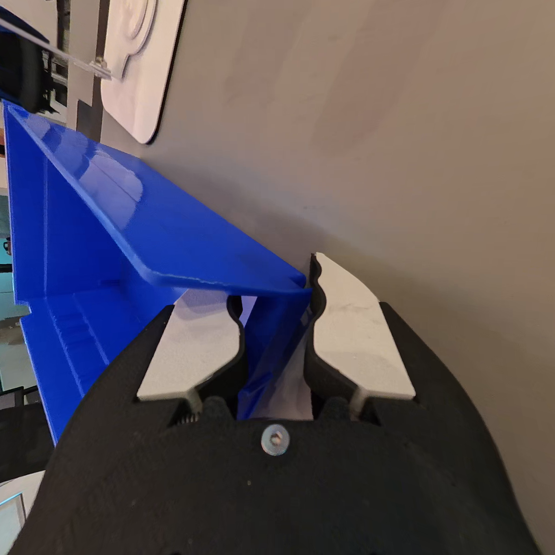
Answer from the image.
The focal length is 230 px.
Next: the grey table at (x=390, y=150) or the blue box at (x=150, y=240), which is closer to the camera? blue box
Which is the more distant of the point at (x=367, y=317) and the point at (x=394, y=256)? point at (x=394, y=256)
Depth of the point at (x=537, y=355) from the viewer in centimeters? 9.0
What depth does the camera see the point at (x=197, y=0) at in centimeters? 18.9
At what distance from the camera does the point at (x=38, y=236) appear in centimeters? 24.4
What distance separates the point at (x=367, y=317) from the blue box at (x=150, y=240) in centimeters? 8.3
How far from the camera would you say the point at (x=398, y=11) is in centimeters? 10.8
